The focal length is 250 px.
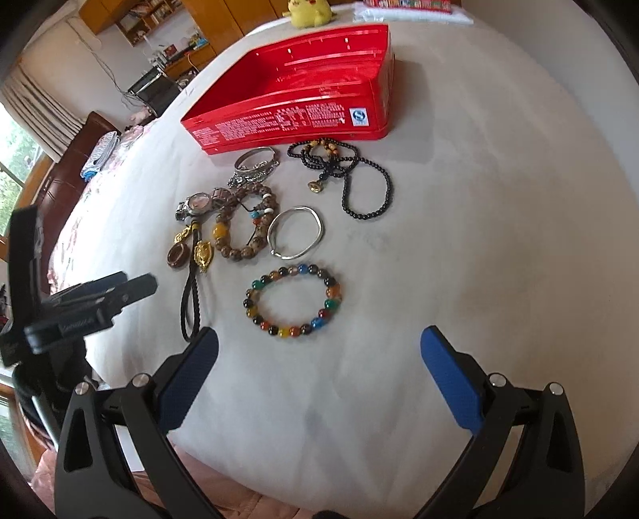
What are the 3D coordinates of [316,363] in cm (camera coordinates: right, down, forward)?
(-0.3, 6.7, 15.3)

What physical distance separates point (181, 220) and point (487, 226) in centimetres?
30.4

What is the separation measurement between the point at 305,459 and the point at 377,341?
0.099 m

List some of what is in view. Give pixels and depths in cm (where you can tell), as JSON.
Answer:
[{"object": "multicoloured bead bracelet", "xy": [293, 300]}, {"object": "open red box", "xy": [295, 100], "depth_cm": 18.9}, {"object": "silver bangle", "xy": [295, 231]}, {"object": "black bead necklace", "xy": [347, 175]}, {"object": "yellow plush toy", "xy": [309, 12]}, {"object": "brown bead bracelet", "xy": [243, 227]}]

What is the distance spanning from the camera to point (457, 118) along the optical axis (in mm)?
200

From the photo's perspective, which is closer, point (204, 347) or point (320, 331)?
point (204, 347)

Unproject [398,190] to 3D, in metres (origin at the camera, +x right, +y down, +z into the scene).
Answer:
(0.063, -0.058, 0.185)

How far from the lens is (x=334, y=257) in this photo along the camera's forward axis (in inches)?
7.05

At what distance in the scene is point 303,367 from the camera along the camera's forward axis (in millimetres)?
154

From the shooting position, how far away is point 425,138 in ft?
0.655

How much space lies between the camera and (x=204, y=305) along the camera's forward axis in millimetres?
196

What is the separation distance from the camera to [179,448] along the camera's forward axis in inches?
5.84

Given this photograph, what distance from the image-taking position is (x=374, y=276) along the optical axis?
0.165 metres

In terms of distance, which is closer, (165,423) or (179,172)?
(165,423)

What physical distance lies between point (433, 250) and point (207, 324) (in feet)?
0.615

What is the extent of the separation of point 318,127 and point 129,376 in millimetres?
343

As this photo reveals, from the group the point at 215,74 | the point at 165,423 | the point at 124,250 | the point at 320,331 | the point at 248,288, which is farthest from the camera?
the point at 215,74

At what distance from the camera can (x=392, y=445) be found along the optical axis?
0.118 meters
